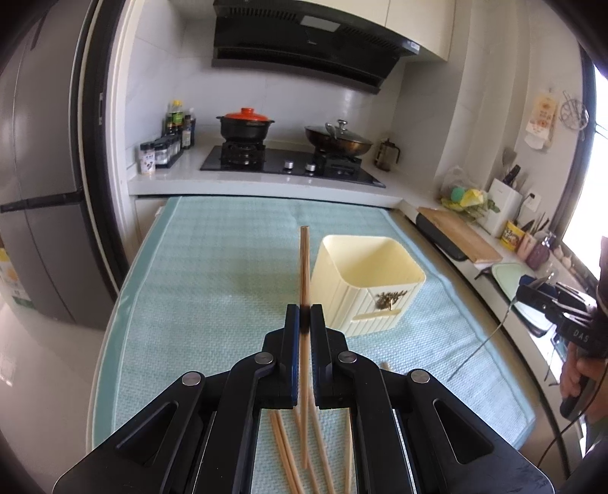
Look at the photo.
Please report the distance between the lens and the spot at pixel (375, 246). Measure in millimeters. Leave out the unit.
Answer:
430
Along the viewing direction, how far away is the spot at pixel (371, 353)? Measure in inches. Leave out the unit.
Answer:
14.0
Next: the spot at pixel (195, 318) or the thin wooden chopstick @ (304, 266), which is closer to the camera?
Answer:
thin wooden chopstick @ (304, 266)
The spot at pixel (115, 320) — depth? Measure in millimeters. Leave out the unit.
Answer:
297
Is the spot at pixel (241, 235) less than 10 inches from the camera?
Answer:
no
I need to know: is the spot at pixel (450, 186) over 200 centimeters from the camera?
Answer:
no
